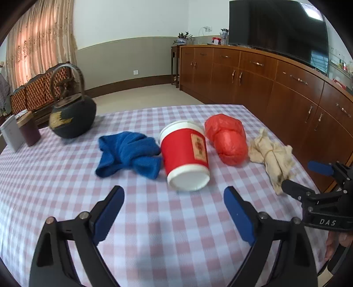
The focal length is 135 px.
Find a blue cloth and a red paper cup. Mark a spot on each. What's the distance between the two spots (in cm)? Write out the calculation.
Blue cloth: pixel (128, 152), depth ~ 18.5 cm
Red paper cup: pixel (185, 154), depth ~ 15.6 cm
Gap across the image ~ 7.8 cm
Depth gap = 18.5 - 15.6 = 2.9 cm
Straight-line distance = sqrt(gap across the image**2 + depth gap**2) = sqrt(7.8**2 + 2.9**2) = 8.3 cm
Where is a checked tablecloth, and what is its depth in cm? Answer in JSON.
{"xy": [66, 198], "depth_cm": 15.6}
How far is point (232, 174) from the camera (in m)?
0.196
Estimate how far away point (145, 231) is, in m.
0.135
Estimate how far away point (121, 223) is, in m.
0.141
